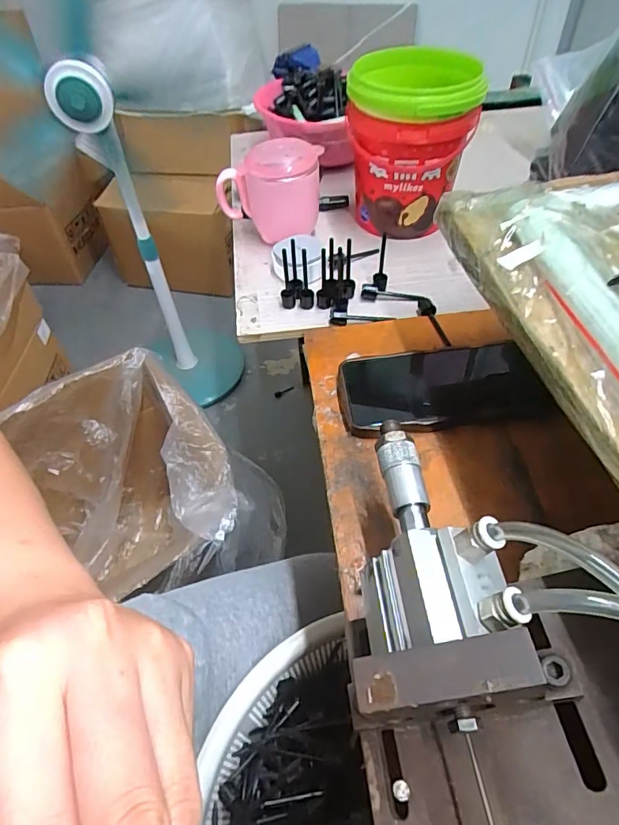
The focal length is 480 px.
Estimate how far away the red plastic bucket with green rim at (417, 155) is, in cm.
53.3
